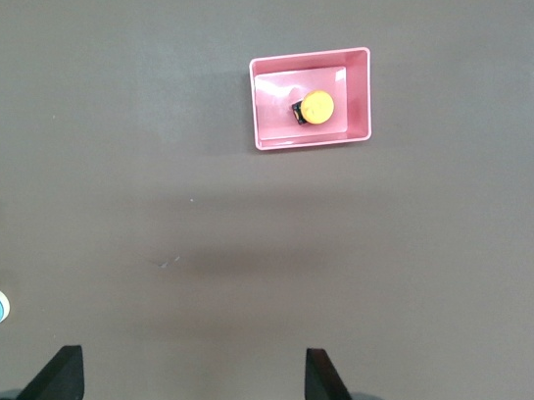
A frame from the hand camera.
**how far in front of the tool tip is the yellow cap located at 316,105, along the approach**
The yellow cap located at 316,105: 12.1 in.

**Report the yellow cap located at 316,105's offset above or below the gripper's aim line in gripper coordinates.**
It's 6.4 in up.

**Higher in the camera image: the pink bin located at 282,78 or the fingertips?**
In the camera image, the pink bin located at 282,78 appears higher than the fingertips.

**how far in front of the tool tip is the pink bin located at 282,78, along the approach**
The pink bin located at 282,78: 15.1 in.

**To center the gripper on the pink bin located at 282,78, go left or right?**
Going by the photo, right.

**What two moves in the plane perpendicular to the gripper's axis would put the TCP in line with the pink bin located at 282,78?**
Shift 3.8 in right and 8.3 in up.

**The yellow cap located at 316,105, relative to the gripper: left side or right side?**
For the yellow cap located at 316,105, it's right.

